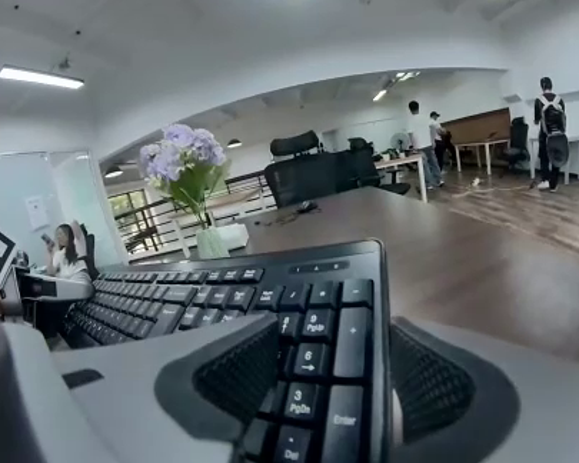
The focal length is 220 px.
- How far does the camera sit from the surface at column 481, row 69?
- 202 centimeters
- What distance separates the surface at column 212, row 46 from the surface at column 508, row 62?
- 485 centimeters
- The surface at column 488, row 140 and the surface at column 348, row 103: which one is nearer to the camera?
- the surface at column 488, row 140
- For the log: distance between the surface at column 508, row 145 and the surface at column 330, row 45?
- 365 centimeters
